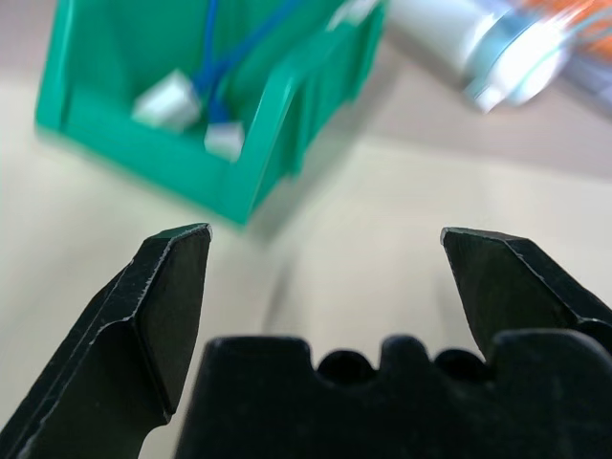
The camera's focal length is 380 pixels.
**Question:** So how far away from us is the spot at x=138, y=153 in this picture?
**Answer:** ~16.0 cm

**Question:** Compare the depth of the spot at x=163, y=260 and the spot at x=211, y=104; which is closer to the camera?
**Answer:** the spot at x=163, y=260

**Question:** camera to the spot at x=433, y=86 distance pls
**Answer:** ~26.3 cm

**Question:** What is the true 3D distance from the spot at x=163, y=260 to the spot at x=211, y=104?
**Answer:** ~17.5 cm

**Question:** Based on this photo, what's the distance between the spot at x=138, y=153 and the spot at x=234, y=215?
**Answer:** ~4.9 cm

